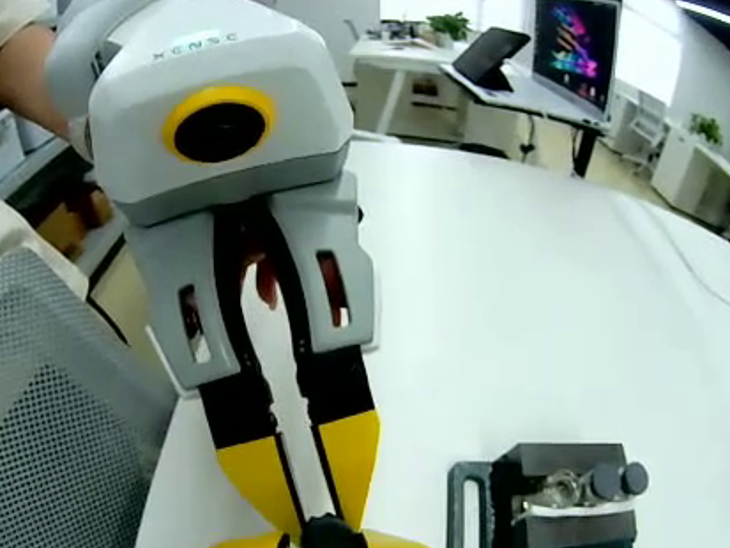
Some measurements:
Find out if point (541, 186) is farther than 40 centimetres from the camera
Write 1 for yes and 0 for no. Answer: 1
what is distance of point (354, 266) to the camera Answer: It's roughly 12.9 centimetres from the lens.
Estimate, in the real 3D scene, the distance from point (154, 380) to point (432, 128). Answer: Close to 310.3 centimetres.
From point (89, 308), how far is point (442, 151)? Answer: 54.4 centimetres
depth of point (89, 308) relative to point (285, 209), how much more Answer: It's 6.3 centimetres farther away.
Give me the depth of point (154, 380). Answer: Its depth is about 22.5 centimetres.
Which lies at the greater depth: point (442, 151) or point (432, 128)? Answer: The farther one is point (432, 128).
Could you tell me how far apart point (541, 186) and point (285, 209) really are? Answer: Close to 51.5 centimetres.
